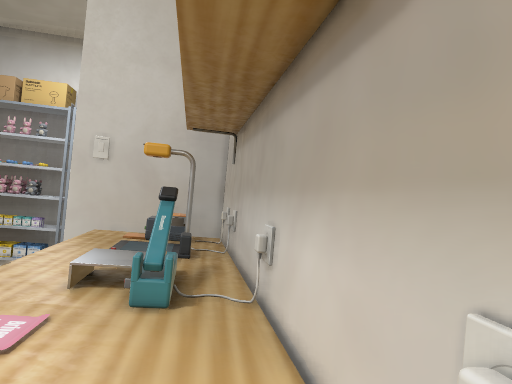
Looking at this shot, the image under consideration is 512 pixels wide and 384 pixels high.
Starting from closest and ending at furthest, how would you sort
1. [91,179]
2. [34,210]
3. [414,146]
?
[414,146], [91,179], [34,210]

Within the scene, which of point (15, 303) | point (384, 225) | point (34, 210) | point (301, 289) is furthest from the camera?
point (34, 210)

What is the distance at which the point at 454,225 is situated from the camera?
0.27m

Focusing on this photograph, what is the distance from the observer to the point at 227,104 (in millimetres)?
1217

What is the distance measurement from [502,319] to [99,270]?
101.1cm

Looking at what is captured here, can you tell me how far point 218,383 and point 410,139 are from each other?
376mm

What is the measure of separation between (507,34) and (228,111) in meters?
1.13

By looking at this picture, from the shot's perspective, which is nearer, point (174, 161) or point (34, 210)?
point (174, 161)

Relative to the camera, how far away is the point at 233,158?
1.74m

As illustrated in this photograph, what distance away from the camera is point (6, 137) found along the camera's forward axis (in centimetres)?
469.6

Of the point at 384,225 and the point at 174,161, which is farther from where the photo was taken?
the point at 174,161

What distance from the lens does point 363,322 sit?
382mm

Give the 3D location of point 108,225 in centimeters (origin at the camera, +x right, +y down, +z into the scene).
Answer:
(-81.9, 18.6, 205.9)

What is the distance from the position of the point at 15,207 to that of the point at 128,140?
3.67 m

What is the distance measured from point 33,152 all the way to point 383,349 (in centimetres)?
546.5

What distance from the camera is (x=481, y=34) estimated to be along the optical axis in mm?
256

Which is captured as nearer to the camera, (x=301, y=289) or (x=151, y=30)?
(x=301, y=289)

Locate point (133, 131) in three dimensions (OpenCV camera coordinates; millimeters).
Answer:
(-687, -340, 2081)

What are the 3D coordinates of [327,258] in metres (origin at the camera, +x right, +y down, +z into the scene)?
(0.096, 0.089, 0.496)

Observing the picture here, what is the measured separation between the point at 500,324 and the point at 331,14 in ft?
1.65

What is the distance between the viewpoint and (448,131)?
0.920 ft

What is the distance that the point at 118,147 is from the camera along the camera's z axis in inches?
81.40

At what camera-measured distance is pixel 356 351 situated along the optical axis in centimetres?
39.1
